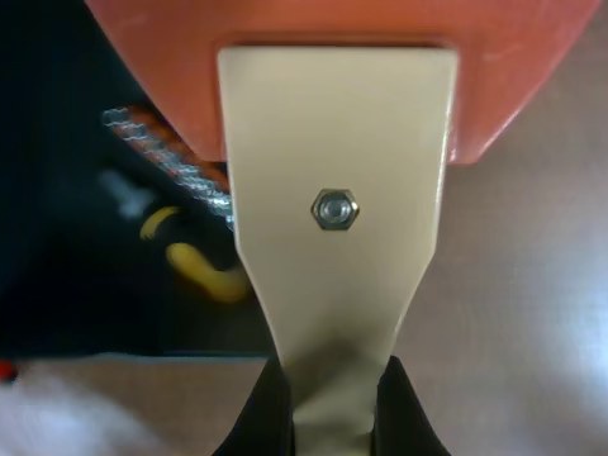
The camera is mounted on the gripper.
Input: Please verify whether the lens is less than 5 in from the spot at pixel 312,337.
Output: Yes.
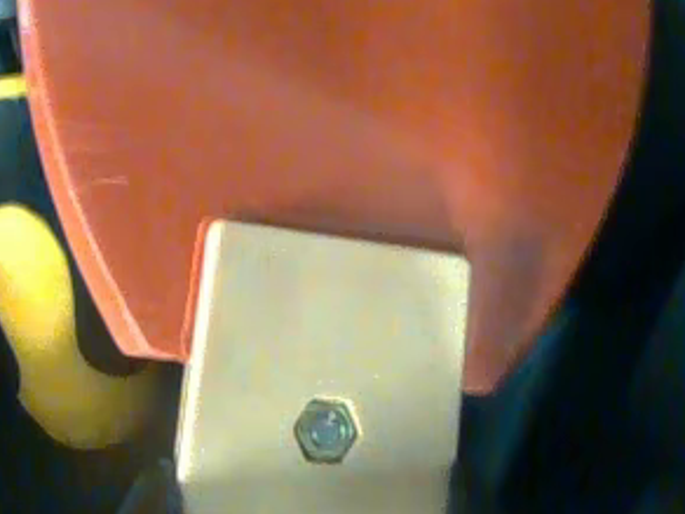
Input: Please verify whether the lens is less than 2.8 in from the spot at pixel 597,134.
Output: No.
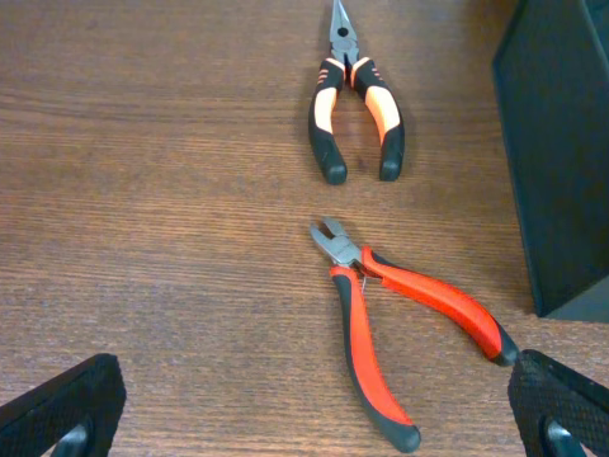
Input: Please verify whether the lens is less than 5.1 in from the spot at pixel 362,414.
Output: No.
